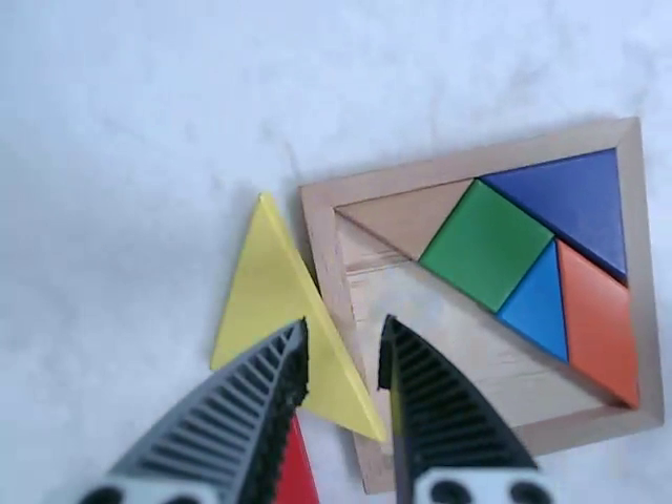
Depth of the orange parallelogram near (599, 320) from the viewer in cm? about 17.1 cm
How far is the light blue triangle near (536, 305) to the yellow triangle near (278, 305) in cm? about 9.1 cm
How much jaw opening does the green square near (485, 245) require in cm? about 3.4 cm
